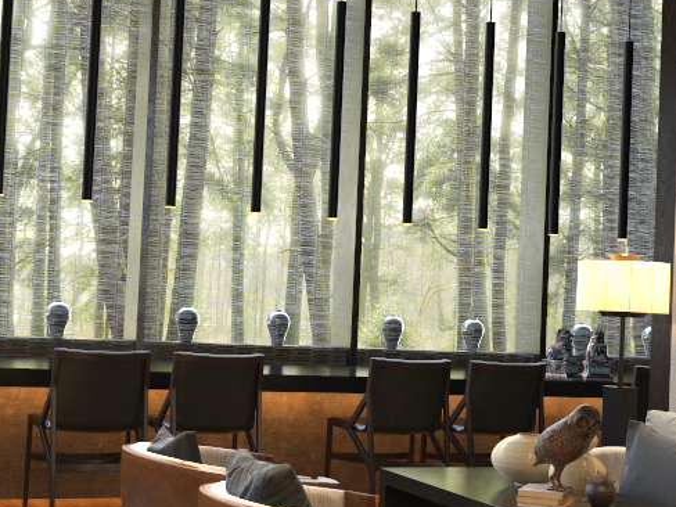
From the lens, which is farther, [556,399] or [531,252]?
[531,252]

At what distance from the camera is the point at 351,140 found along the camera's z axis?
8.47 m

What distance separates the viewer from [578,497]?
12.4 feet

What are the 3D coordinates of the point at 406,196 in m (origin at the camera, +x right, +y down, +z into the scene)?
(0.40, -0.34, 7.25)

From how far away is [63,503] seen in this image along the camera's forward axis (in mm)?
6241

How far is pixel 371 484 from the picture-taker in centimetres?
618

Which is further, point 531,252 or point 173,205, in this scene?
point 531,252

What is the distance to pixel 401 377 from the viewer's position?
631 centimetres

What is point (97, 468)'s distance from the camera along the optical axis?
18.7 ft

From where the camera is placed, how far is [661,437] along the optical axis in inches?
178

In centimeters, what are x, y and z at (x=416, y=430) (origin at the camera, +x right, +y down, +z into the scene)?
(41, 92, 642)

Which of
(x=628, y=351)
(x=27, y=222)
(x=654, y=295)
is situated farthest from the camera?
(x=628, y=351)

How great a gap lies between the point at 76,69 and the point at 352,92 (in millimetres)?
13070

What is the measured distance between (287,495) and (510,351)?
616 centimetres

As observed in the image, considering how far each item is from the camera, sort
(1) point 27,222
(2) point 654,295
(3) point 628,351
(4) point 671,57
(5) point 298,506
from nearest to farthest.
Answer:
1. (5) point 298,506
2. (2) point 654,295
3. (4) point 671,57
4. (1) point 27,222
5. (3) point 628,351

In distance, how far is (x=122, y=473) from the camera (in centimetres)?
384

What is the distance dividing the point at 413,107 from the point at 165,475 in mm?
4048

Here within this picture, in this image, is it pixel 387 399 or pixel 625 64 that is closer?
pixel 387 399

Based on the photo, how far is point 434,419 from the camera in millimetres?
6446

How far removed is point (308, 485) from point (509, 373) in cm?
304

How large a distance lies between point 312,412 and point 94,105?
2095 mm

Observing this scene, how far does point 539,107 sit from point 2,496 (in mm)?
4863

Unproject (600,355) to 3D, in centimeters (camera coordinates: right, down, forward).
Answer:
(158, 62, 750)
